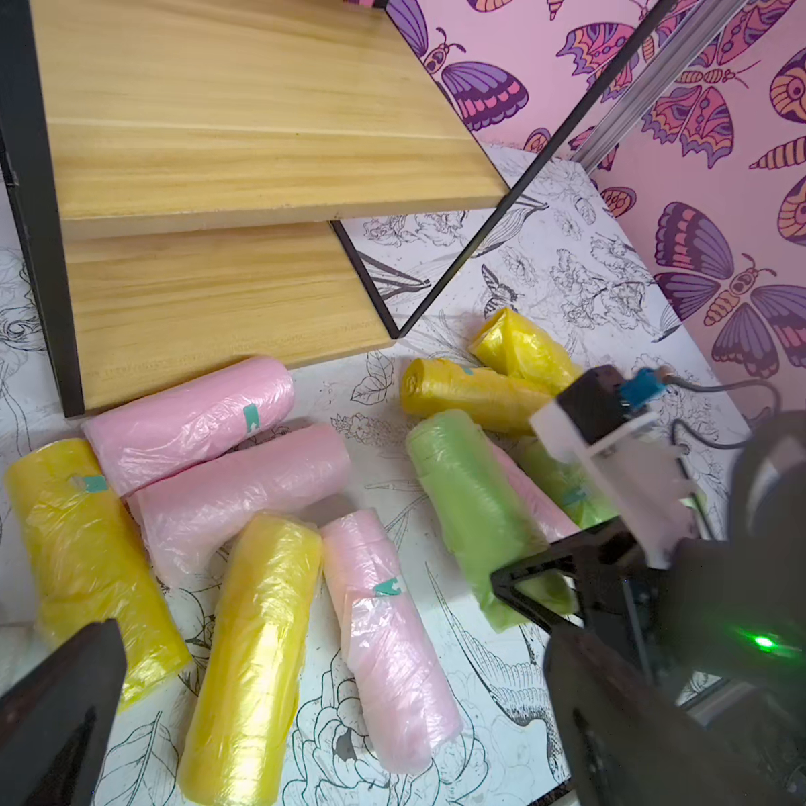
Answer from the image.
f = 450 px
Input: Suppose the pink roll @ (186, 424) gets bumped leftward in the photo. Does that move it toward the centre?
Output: No
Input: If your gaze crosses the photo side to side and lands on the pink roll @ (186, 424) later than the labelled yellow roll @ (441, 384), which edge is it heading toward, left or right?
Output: Left
